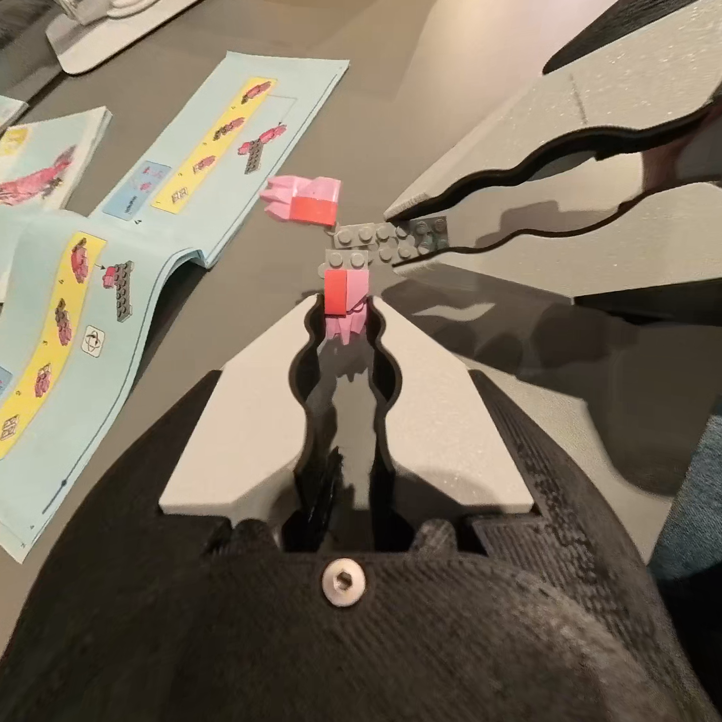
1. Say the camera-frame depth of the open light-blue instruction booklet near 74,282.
roughly 208 millimeters
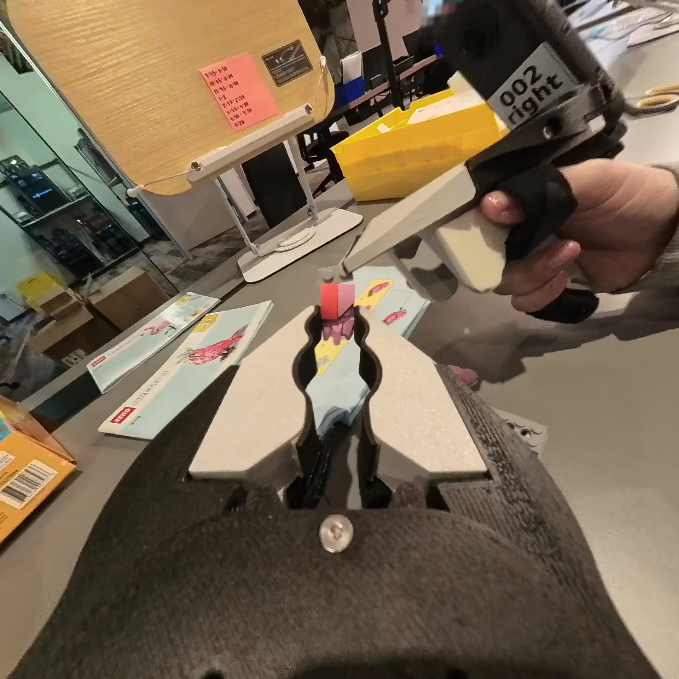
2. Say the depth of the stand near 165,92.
roughly 365 millimeters
